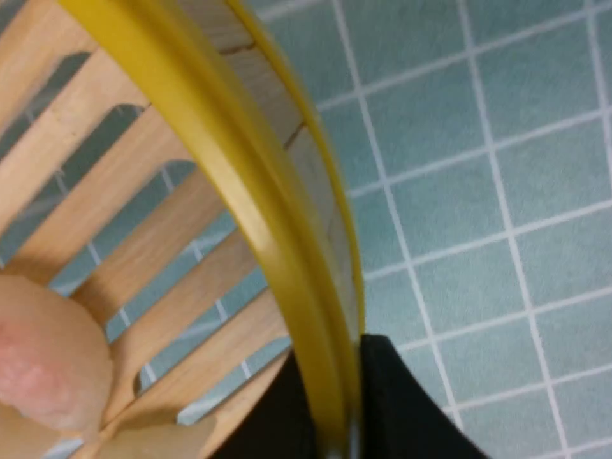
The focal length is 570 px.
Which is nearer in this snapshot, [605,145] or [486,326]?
[605,145]

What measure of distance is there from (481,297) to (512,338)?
26mm

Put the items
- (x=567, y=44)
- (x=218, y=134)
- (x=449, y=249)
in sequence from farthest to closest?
(x=449, y=249), (x=567, y=44), (x=218, y=134)

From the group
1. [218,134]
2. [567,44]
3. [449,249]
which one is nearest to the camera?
[218,134]

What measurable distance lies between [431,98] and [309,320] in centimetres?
19.2

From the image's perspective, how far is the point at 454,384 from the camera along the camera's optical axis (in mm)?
285

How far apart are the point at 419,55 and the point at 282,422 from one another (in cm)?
19.8

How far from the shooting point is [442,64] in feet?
0.801

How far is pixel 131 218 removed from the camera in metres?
0.272

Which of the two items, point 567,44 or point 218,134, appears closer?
point 218,134

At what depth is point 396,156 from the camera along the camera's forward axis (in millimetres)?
257

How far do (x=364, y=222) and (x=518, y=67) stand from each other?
94 millimetres

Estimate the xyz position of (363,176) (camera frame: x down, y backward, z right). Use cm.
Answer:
(-2.4, -26.2, 2.6)

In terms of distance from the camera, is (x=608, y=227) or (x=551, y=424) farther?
(x=551, y=424)

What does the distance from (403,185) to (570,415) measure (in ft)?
0.471

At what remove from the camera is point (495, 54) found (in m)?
0.241

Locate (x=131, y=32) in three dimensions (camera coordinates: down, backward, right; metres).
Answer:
(-0.022, -0.066, -0.020)

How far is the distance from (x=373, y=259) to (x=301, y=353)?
0.639 feet

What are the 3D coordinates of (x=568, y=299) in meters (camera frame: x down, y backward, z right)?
(0.033, -0.266, 0.123)

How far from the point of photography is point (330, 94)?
0.254 meters

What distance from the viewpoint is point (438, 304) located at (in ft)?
0.900

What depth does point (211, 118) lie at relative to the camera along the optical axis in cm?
6.9

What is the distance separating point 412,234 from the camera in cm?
26.6
